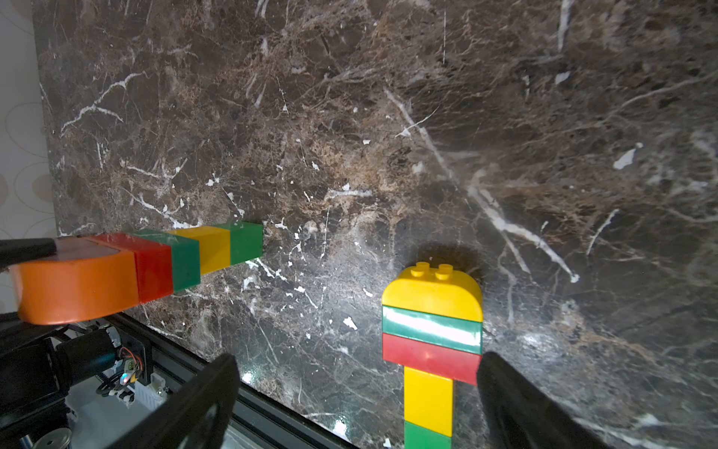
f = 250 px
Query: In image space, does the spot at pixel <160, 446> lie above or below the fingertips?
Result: below
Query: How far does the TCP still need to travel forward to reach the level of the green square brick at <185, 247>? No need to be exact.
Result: approx. 4 in
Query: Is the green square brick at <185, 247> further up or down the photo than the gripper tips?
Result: up
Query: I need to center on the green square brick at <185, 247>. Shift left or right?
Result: left
